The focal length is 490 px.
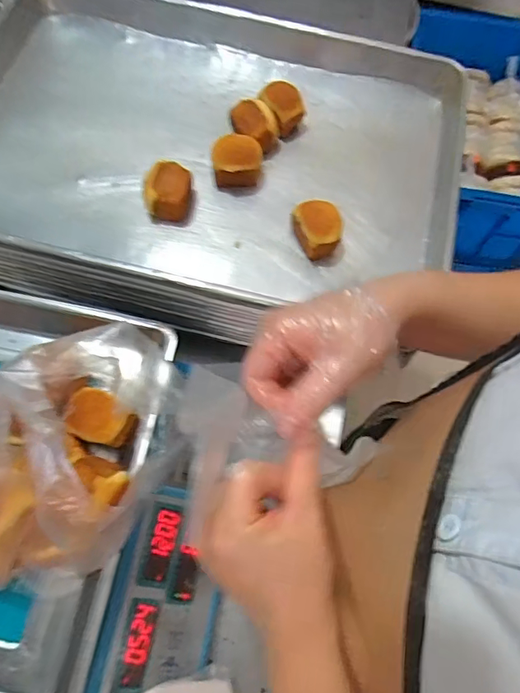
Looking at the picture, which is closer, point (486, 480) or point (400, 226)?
point (486, 480)

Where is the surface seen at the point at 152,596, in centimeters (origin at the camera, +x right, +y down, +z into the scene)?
(-10.5, 24.4, 47.7)

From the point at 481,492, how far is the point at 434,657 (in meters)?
0.07

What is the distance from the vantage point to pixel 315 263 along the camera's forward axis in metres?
0.57

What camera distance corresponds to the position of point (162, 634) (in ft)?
1.58

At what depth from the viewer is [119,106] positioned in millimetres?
654

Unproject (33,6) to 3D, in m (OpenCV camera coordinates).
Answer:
(-0.322, -0.484, 0.698)

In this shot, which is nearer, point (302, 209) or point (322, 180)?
point (302, 209)

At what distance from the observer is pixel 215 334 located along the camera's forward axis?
59.9cm

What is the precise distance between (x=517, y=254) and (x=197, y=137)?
0.96 m

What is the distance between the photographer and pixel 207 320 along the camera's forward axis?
57.1 centimetres

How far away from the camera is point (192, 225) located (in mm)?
579

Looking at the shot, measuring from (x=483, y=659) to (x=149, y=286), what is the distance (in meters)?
0.43

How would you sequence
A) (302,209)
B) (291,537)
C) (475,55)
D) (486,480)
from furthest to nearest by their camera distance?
1. (475,55)
2. (302,209)
3. (291,537)
4. (486,480)

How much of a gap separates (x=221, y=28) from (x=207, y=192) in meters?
0.25

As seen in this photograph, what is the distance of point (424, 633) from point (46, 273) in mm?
510

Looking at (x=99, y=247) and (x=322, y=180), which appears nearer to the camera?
(x=99, y=247)

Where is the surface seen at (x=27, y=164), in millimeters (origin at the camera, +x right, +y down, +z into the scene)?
(-284, -223, 600)

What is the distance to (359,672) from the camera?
0.840 ft

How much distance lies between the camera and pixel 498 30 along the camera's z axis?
1281 millimetres

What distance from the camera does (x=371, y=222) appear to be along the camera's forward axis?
60.0 centimetres

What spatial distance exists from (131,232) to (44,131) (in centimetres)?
19.3

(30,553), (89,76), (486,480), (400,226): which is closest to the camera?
(486,480)
